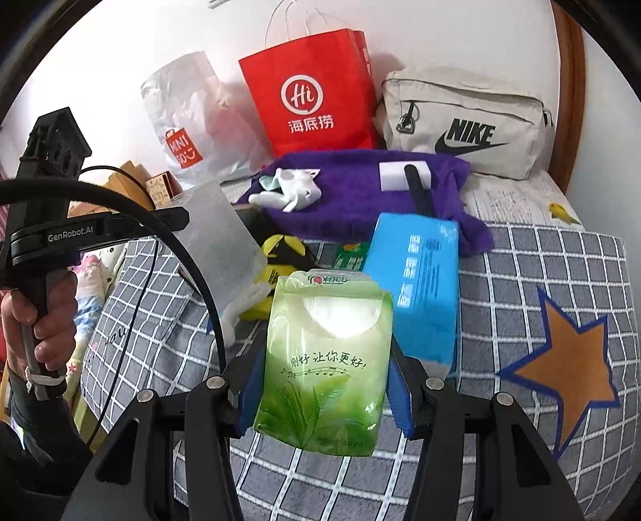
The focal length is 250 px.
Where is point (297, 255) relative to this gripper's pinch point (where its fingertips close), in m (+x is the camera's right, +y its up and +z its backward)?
(-0.034, 0.057, -0.151)

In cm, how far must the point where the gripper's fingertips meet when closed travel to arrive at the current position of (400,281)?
9.5

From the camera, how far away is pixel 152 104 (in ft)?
1.09

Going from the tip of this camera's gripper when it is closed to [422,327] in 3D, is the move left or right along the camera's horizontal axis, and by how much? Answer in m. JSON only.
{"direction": "right", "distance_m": 0.069}

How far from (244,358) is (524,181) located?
53.7cm

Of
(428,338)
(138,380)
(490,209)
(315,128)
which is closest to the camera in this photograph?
(428,338)

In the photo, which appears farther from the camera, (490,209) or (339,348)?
(490,209)

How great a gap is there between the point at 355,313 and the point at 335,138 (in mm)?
440

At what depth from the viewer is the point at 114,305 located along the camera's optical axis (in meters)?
0.34

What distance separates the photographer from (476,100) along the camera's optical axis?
0.30 metres

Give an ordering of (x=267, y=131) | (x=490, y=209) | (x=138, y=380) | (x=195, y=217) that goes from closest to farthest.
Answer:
1. (x=195, y=217)
2. (x=138, y=380)
3. (x=490, y=209)
4. (x=267, y=131)

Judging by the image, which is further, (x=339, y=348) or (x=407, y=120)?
(x=407, y=120)

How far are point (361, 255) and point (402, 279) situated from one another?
0.10 meters

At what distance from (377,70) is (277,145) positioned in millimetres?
294

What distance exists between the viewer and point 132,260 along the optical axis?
436 millimetres

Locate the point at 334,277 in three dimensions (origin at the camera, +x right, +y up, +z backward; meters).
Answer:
(0.004, -0.002, -0.109)

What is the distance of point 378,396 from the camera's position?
0.09 metres

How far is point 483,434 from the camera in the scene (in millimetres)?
57

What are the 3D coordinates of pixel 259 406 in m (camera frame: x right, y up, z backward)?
(-0.028, -0.058, -0.093)

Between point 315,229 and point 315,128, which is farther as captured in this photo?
point 315,128

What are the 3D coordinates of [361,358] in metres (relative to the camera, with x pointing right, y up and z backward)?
(0.014, -0.034, -0.094)

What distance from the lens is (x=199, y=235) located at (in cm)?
18.6

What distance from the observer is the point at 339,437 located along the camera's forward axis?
0.279 feet

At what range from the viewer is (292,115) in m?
0.42

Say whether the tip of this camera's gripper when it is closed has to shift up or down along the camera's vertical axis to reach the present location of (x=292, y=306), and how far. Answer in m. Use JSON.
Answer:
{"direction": "up", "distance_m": 0.022}

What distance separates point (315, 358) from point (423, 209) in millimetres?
281

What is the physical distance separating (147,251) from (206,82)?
0.38m
